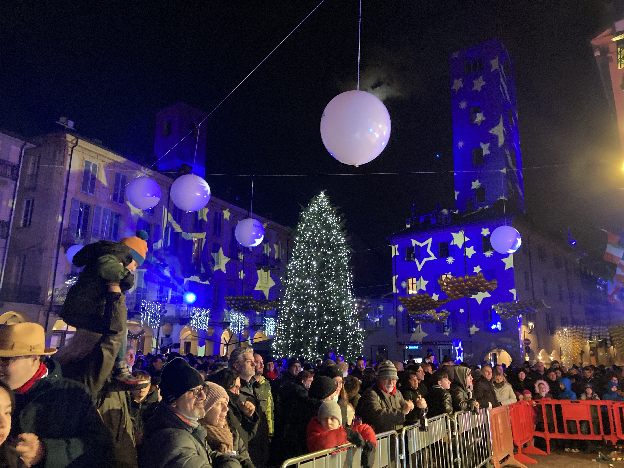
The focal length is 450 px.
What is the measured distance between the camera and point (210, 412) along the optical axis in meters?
3.20

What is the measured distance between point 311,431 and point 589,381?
10595 mm

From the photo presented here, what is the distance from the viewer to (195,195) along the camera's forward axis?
9938 millimetres

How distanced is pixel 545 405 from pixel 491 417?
297 cm

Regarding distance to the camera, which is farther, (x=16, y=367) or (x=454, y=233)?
(x=454, y=233)

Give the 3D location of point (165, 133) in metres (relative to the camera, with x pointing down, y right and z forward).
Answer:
(-8.18, -11.99, 36.84)

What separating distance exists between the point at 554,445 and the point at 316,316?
1093 cm

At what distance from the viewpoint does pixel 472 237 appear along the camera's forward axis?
33156 millimetres

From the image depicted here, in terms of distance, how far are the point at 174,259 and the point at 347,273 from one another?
54.8ft

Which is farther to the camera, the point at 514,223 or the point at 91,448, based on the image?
the point at 514,223

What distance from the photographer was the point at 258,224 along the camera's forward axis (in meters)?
14.0

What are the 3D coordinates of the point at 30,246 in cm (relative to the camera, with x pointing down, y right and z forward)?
(69, -1550, 2483)

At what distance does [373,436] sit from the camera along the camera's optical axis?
416 cm

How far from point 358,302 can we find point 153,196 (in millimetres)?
17219

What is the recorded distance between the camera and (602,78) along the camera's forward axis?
1087 cm

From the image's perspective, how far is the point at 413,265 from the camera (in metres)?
35.9

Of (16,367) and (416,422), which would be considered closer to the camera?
(16,367)

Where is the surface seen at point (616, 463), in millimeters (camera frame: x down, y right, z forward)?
(4083, 5420, 8016)

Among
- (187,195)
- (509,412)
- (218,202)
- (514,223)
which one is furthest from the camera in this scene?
(218,202)

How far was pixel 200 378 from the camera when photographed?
2.84 m

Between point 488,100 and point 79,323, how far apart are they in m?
36.0

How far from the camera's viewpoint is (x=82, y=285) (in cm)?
304

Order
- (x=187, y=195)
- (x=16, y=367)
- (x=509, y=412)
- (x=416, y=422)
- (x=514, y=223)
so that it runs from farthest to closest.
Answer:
(x=514, y=223)
(x=187, y=195)
(x=509, y=412)
(x=416, y=422)
(x=16, y=367)
